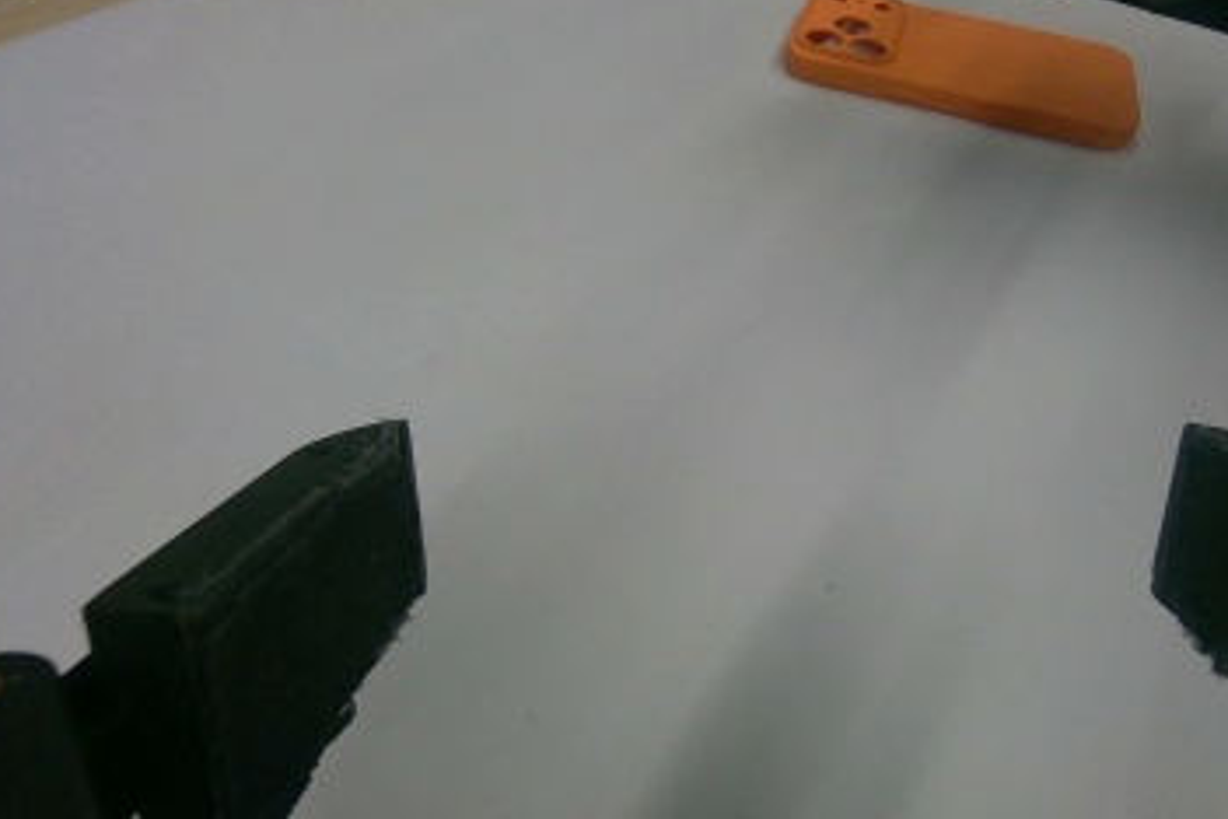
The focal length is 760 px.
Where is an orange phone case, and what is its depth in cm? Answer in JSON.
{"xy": [956, 64], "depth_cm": 33.0}
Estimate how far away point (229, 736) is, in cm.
6.1
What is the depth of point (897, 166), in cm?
29.7
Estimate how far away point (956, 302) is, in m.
0.252
